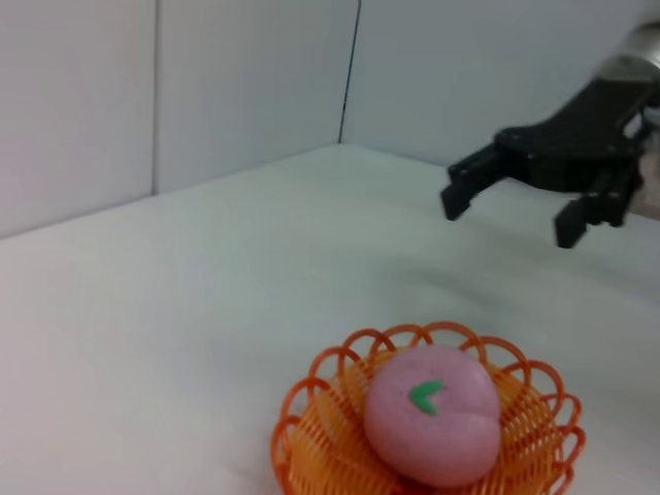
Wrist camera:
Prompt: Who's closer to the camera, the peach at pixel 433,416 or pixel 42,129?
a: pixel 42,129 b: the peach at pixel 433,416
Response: b

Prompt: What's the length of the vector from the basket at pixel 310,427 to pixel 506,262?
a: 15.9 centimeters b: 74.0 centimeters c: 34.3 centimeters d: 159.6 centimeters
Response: c

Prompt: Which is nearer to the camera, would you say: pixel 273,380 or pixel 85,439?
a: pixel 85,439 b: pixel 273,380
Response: a

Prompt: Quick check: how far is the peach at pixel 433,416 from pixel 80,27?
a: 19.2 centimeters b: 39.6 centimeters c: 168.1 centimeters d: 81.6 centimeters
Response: b

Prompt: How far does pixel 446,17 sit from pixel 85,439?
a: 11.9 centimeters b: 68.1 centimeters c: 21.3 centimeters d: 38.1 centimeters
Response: b

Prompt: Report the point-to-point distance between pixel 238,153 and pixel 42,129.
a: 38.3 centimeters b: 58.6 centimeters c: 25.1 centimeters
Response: c

